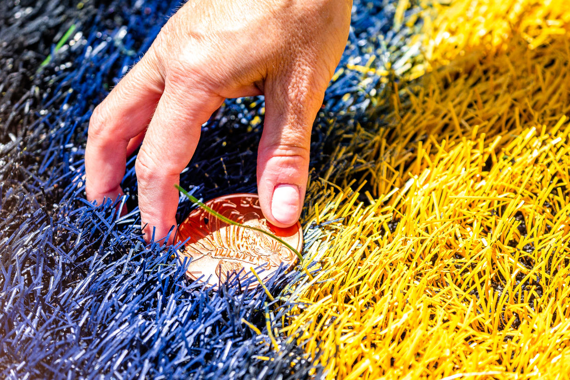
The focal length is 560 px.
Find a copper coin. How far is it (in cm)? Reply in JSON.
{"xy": [235, 241], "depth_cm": 24.4}
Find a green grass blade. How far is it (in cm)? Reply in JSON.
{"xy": [237, 223], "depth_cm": 22.3}
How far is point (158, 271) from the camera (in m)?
0.227
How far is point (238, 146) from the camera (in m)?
0.288
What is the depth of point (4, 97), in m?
0.298
